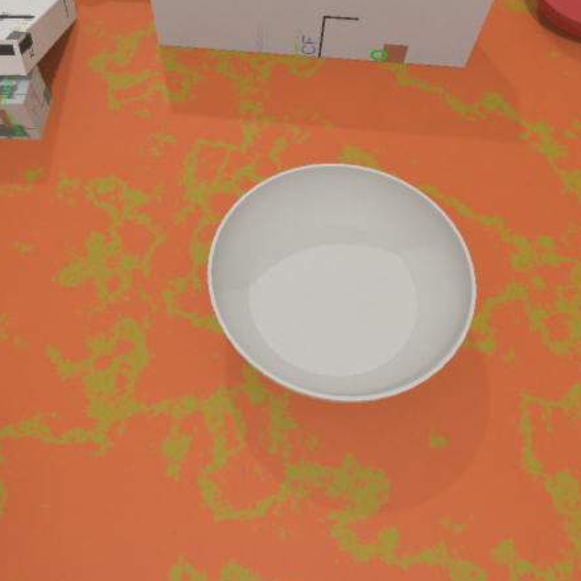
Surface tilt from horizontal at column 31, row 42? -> 90°
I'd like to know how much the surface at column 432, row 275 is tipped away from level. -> 47°
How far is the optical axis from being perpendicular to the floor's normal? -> 64°
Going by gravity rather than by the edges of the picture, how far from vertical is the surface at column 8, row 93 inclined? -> 90°
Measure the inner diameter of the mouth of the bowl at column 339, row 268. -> 133 mm
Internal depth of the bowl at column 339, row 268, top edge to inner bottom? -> 32 mm
